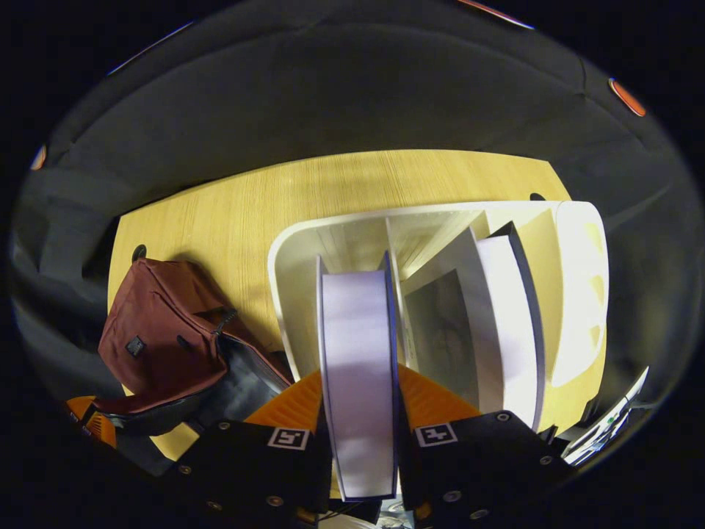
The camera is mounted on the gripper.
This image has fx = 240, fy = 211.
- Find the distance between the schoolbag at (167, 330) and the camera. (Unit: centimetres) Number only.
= 22.7
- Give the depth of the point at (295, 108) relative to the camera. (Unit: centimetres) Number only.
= 20.9
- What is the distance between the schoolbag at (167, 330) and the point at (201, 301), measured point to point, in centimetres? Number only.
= 7.1
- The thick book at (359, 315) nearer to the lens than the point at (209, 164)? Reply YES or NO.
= YES.
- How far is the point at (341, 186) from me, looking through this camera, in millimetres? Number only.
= 371
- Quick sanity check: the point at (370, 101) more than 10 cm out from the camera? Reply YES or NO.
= YES.
